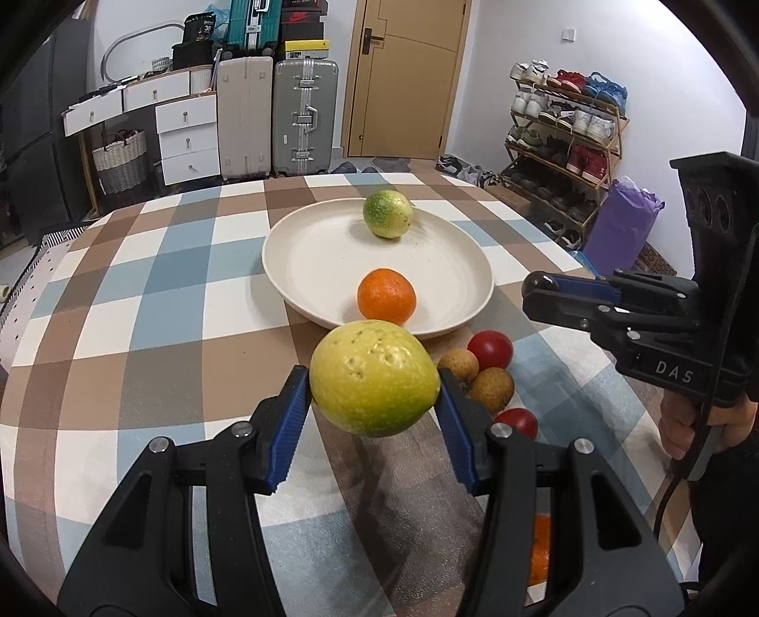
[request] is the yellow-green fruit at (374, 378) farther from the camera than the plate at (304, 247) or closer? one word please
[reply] closer
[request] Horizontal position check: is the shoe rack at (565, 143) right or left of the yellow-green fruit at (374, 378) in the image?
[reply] right
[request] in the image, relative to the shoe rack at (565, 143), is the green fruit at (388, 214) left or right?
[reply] left
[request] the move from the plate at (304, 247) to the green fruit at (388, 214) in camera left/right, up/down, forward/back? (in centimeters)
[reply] right by 8.0, up by 3.2 and forward by 0.1
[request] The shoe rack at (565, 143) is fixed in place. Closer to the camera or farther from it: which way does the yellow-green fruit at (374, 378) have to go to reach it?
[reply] farther
